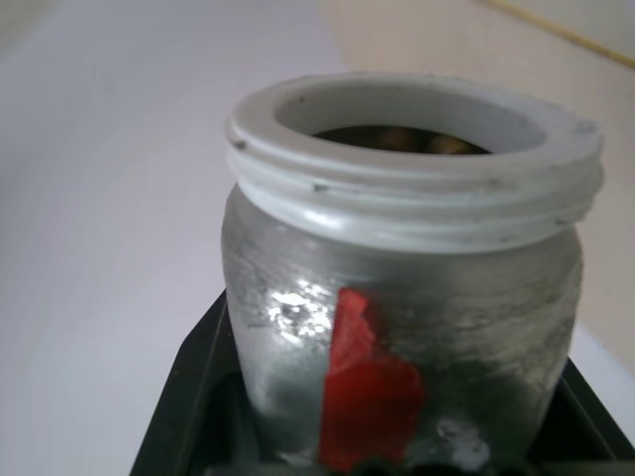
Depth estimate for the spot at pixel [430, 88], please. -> 2.8 inches from the camera.
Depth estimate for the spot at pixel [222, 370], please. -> 2.4 inches from the camera.
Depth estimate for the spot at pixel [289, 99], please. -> 2.6 inches from the camera.
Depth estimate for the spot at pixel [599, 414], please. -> 2.4 inches from the camera.
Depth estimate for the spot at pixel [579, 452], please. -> 2.4 inches from the camera.
